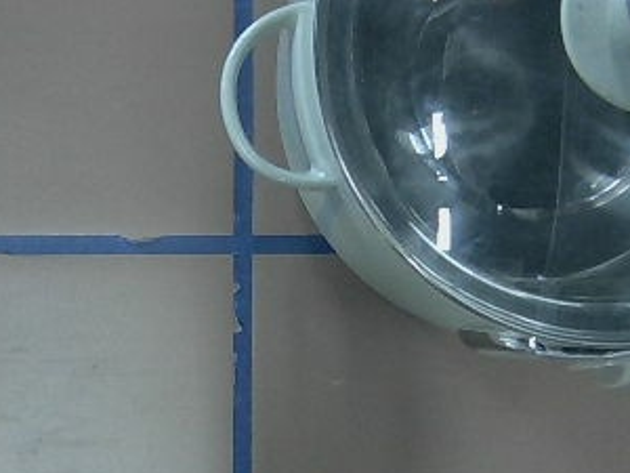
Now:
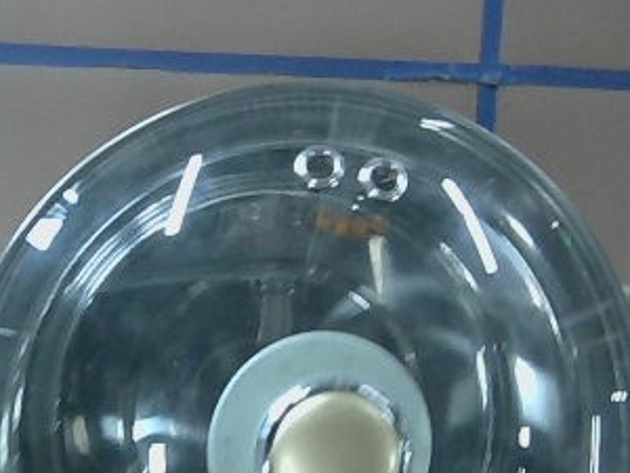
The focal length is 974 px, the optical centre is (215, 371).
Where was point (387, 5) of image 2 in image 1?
out of view
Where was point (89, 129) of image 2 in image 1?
out of view
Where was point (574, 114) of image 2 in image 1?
out of view
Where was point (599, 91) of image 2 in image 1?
out of view
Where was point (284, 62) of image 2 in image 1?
out of view
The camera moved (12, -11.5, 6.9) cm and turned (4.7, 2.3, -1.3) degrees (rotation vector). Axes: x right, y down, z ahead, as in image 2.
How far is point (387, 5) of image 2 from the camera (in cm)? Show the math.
In image 1: out of view, so can't triangulate
Depth by eye: about 46.3 cm
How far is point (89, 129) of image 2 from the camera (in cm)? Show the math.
In image 1: out of view, so can't triangulate
Depth by eye: about 44.9 cm
